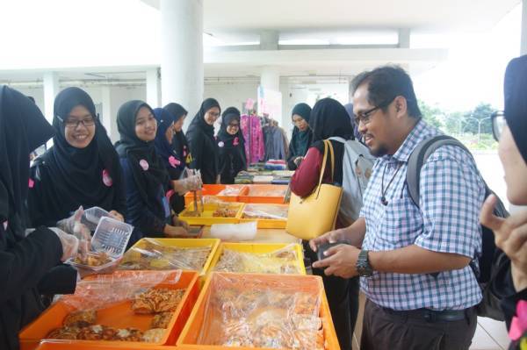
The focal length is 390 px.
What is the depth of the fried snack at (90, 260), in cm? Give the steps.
Edge pixels: (73, 260), (112, 260)
Physical size ≈ 13.0 cm
Size in the image = 112 − 73 = 39 px
Depth = focal length × physical size / size in the image = 390 × 13.0 / 39 = 130.0 cm
